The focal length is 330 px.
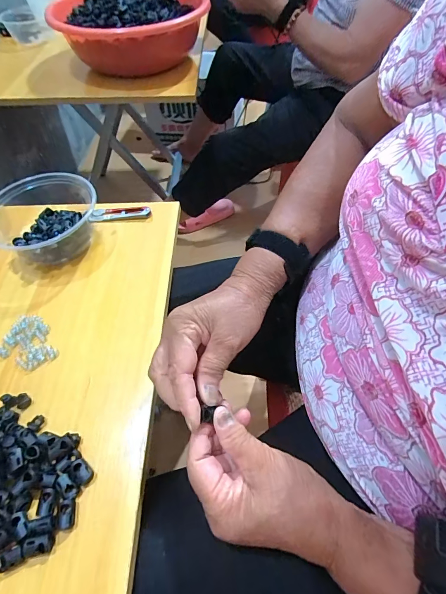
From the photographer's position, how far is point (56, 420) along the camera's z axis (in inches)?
12.59

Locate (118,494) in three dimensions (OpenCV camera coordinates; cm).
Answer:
(-8.9, 16.8, 28.8)

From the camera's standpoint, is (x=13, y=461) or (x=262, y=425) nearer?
(x=13, y=461)

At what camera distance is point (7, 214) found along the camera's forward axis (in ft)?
1.549

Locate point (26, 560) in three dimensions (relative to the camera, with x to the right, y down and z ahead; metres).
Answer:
(-0.152, 0.203, 0.264)

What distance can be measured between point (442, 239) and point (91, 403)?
1.043 ft

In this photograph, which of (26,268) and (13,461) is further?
(26,268)

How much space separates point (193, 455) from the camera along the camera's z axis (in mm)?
262

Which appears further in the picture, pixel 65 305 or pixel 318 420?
pixel 65 305

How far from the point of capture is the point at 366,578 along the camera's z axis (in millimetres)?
209

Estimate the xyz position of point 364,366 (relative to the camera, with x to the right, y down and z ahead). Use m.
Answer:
(0.100, 0.049, 0.235)

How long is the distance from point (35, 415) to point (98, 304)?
5.12 inches

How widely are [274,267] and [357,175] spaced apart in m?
0.103

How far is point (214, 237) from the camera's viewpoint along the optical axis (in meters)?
1.143

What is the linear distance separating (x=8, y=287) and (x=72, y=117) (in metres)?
1.099

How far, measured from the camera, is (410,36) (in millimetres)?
229

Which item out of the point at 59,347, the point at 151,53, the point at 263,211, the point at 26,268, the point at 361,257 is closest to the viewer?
the point at 361,257

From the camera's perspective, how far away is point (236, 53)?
0.952 metres

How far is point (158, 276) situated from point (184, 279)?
3.5 centimetres

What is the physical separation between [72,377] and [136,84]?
680mm

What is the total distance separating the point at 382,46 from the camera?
72.5cm

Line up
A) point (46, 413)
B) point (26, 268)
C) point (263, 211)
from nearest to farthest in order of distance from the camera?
point (46, 413)
point (26, 268)
point (263, 211)

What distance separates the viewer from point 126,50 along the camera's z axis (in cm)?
66.6
